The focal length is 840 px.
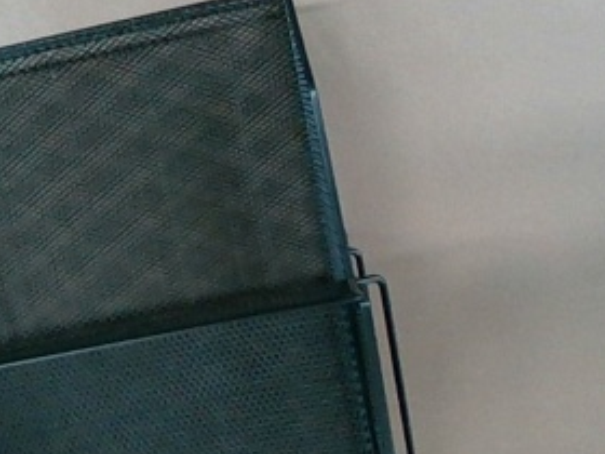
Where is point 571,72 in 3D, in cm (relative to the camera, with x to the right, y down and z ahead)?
(14.9, -8.7, 49.7)

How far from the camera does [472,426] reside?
531mm

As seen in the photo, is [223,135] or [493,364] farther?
[493,364]

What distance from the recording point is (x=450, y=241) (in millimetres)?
508

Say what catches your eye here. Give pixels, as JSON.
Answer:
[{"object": "black mesh basket", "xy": [109, 383]}]

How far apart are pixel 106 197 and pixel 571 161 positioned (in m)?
0.27

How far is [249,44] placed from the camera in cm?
47.5

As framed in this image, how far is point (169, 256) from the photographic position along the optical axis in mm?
490

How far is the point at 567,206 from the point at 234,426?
23.7 centimetres

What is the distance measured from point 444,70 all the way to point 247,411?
0.762ft

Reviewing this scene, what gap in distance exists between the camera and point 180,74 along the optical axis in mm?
473

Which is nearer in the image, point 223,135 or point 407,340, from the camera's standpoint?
point 223,135

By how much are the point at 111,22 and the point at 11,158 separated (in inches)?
3.82

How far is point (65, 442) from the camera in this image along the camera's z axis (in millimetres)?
505

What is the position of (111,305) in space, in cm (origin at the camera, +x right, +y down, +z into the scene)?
(-11.5, 4.7, 49.2)

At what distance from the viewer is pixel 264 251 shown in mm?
496

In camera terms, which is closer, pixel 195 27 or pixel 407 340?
pixel 195 27

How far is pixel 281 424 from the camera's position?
0.52 m
